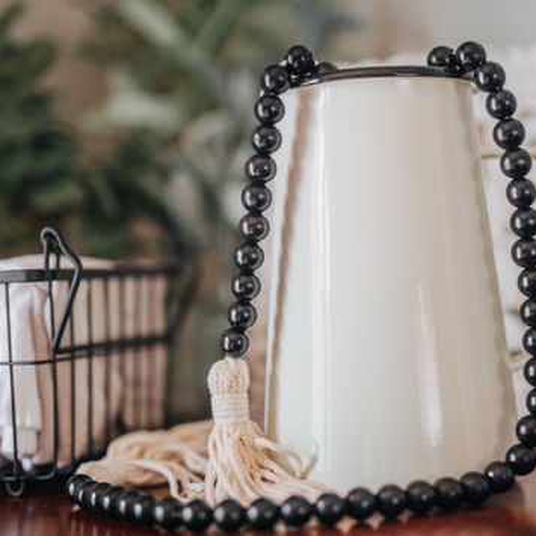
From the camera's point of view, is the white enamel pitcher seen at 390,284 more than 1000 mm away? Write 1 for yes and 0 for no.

0

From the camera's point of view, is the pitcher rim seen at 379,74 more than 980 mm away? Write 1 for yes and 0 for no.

0

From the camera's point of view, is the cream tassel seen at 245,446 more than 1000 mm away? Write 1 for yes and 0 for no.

0

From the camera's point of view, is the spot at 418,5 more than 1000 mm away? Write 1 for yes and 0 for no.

0

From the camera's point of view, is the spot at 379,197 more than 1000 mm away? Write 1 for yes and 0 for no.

0

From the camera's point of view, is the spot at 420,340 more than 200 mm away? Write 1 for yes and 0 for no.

1

